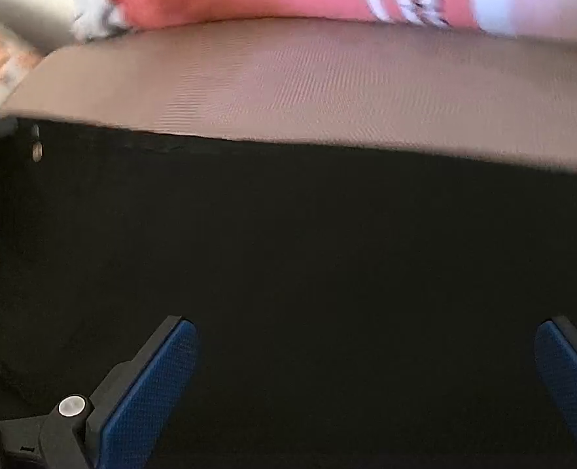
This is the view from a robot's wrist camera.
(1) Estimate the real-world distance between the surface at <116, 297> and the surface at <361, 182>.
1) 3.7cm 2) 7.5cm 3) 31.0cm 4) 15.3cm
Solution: 4
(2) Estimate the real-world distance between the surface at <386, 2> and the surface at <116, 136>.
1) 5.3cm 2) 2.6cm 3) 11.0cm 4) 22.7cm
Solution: 4
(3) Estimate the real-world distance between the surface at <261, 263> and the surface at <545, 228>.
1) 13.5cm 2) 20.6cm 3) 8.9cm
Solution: 1
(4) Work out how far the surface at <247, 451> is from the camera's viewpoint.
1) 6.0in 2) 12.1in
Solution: 1
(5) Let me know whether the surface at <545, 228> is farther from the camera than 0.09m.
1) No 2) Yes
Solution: 2
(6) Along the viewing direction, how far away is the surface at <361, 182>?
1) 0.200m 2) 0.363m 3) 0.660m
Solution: 1
